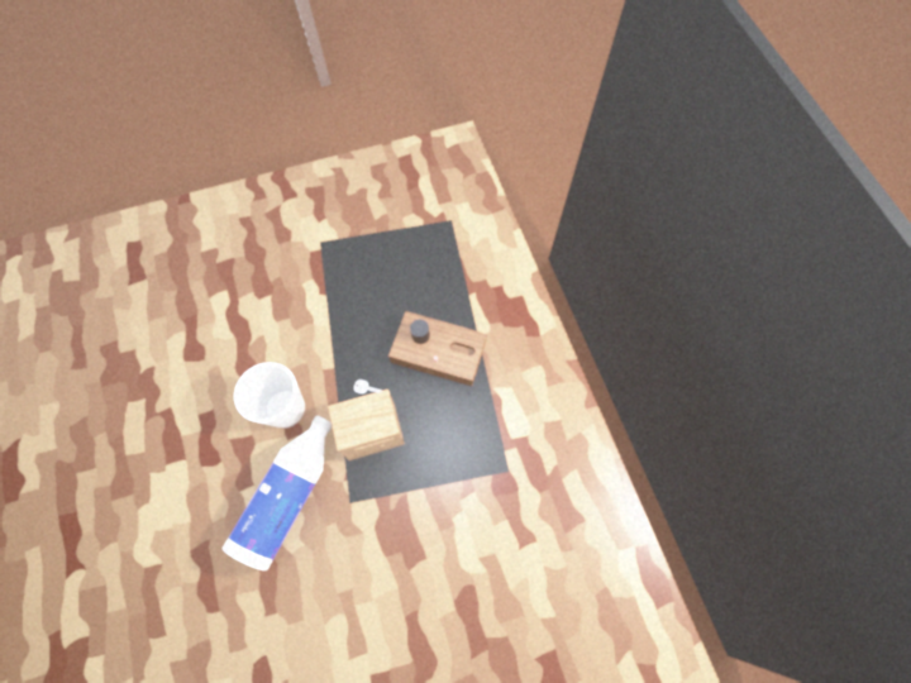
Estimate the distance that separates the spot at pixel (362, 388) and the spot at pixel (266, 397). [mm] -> about 154 mm
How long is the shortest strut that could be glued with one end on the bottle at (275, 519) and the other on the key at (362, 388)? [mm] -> about 69 mm
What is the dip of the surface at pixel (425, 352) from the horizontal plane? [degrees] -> about 0 deg
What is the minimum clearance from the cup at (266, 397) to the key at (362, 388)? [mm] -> about 83 mm
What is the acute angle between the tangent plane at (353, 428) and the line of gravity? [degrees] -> about 90 deg
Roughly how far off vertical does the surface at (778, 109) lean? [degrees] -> about 0 deg
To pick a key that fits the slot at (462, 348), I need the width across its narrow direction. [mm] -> about 17 mm
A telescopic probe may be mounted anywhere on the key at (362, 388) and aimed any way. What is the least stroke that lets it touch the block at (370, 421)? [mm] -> about 21 mm
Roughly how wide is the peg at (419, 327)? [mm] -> about 31 mm
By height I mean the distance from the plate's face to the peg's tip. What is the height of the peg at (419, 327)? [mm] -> about 33 mm
